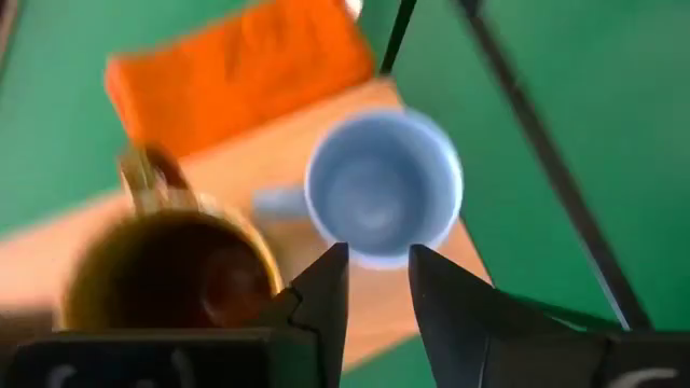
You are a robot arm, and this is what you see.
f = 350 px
After a 14 in push forward along its pointing axis, is the end effector still shy of the blue cup at pixel <384, 189>?
Answer: No.
Is the gripper to the left of the blue cup at pixel <384, 189> in the image?
Answer: Yes.
